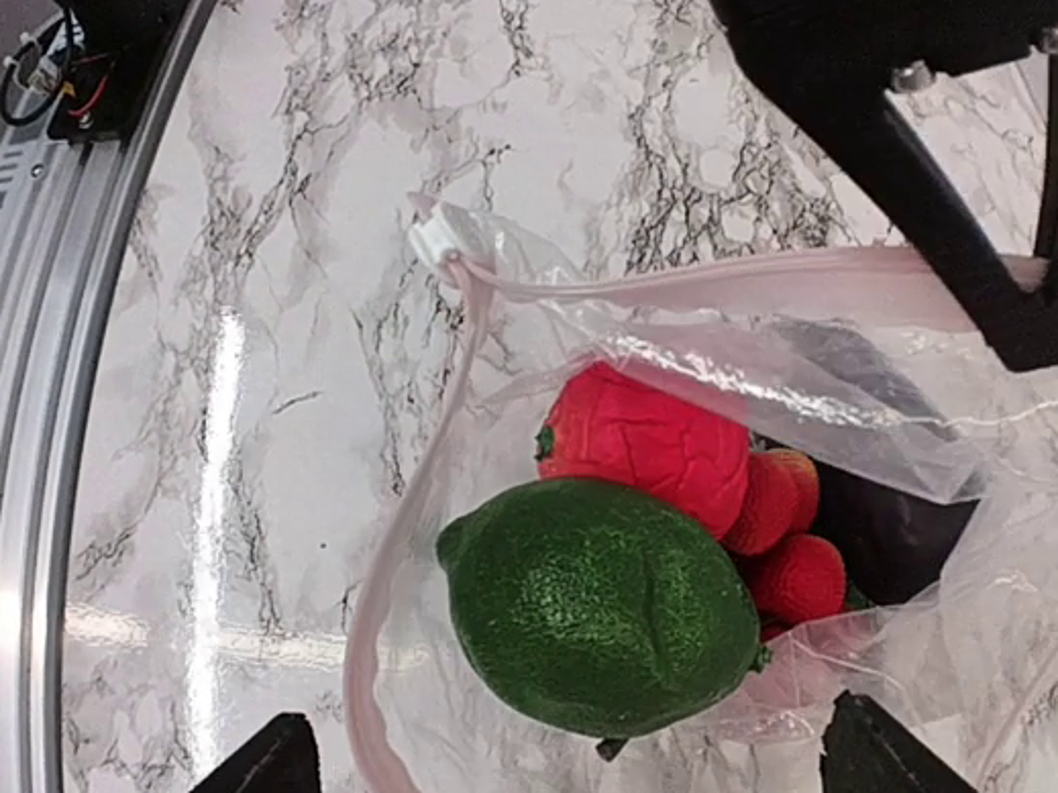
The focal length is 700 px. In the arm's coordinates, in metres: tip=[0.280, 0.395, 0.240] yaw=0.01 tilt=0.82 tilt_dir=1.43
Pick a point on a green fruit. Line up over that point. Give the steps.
Green fruit: at (602, 612)
Going straight down, the gripper lands at: (519, 711)
Error right in the picture ≈ 0.017 m
Error up in the picture ≈ 0.024 m
Picture right, in the arm's axes = (cos(yaw), sin(yaw)) = (cos(0.01), sin(0.01)) = (1.000, 0.010)
Picture up, in the arm's axes = (-sin(yaw), cos(yaw)) = (-0.010, 1.000)
Move = error right · picture right + error up · picture up = 0.017 · (1.000, 0.010) + 0.024 · (-0.010, 1.000) = (0.017, 0.024) m
Goal = tip + move = (0.280, 0.395) + (0.017, 0.024) = (0.297, 0.419) m
Length of the move = √(0.017² + 0.024²) = 0.029 m
Lined up to begin with (within 0.02 m)? 0.029 ≥ 0.02, so no
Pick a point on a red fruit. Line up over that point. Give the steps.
Red fruit: at (614, 429)
Going straight down, the gripper lands at: (519, 711)
Error right in the picture ≈ 0.029 m
Error up in the picture ≈ 0.078 m
Picture right, in the arm's axes = (cos(yaw), sin(yaw)) = (cos(0.01), sin(0.01)) = (1.000, 0.010)
Picture up, in the arm's axes = (-sin(yaw), cos(yaw)) = (-0.010, 1.000)
Move = error right · picture right + error up · picture up = 0.029 · (1.000, 0.010) + 0.078 · (-0.010, 1.000) = (0.028, 0.078) m
Goal = tip + move = (0.280, 0.395) + (0.028, 0.078) = (0.308, 0.473) m
Length of the move = √(0.028² + 0.078²) = 0.083 m
Lined up to begin with (within 0.02 m)? 0.083 ≥ 0.02, so no
